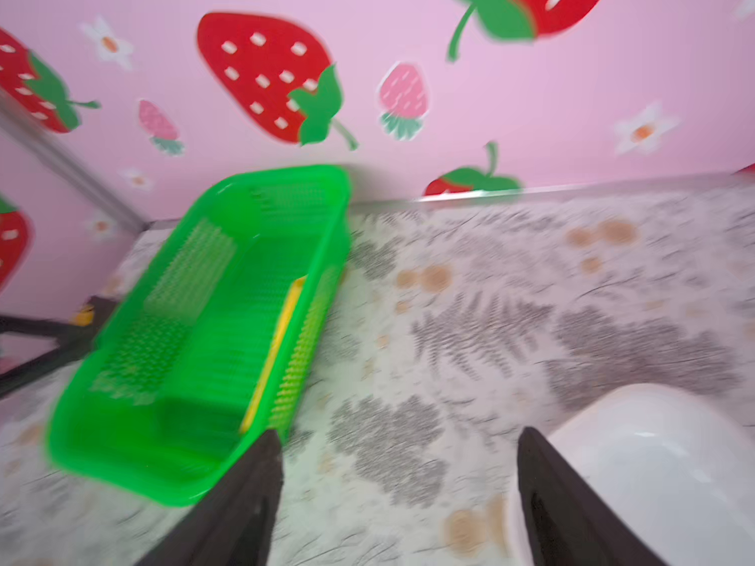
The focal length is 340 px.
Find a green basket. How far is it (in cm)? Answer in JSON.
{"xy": [156, 399], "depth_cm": 43.2}
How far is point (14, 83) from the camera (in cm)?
52.3
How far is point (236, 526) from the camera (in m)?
0.070
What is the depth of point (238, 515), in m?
0.070
